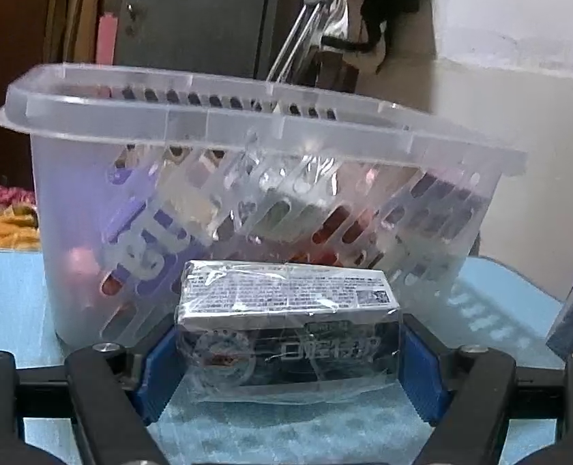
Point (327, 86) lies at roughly 164.0 centimetres from the camera.
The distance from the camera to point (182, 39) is 243.8 centimetres.
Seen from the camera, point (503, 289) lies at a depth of 40.8 centimetres.
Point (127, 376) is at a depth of 10.2 centimetres.
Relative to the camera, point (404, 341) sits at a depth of 13.7 centimetres.
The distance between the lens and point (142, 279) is 22.5 centimetres.
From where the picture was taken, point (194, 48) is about 247.5 centimetres away.
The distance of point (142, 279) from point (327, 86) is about 151.6 centimetres.
